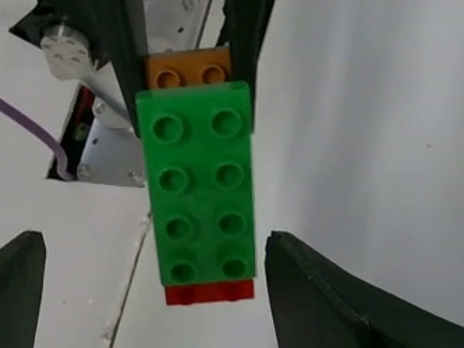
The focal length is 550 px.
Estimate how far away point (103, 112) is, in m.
0.520
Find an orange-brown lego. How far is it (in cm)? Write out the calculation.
Pixel: (205, 66)
Endpoints: (147, 72), (230, 64)
Size in pixels = sqrt((230 - 147)^2 + (72 - 64)^2) = 83 px
Real size ≈ 3.0 cm
Distance = focal length * real size / size in pixels = 550 * 3.0 / 83 = 19.9 cm
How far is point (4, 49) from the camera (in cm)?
67.3
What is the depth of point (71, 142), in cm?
55.2
